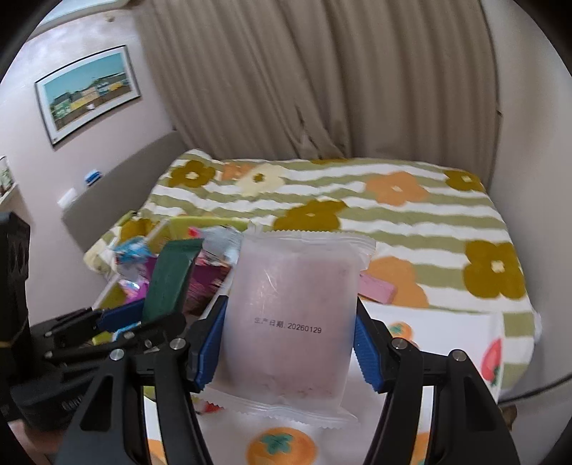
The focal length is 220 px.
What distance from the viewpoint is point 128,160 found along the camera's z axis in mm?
944

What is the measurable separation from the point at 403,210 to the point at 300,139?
0.705m

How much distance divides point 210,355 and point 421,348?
27.4cm

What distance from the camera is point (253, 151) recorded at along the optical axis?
130.8 cm

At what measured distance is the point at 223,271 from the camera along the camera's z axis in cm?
26.7

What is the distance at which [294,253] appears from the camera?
8.7 cm

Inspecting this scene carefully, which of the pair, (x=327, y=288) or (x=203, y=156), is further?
(x=203, y=156)

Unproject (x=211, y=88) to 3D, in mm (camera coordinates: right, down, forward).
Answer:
(-473, -981, 1064)

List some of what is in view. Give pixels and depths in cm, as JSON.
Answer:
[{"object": "green striped flower blanket", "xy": [393, 200], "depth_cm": 70.1}, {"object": "translucent pale pink snack packet", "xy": [290, 315], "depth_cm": 7.7}]

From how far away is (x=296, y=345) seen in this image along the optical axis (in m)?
0.074

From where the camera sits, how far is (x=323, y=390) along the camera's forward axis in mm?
72

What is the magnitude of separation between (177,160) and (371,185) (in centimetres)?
109.1

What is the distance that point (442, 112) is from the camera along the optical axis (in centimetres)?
72.3

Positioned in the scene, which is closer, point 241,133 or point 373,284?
point 373,284

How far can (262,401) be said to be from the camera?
7.3cm

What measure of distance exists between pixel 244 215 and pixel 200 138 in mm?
889

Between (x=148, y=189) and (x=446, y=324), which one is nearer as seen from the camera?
(x=446, y=324)

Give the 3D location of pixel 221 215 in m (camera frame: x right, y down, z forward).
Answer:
(-0.267, -0.118, 0.878)
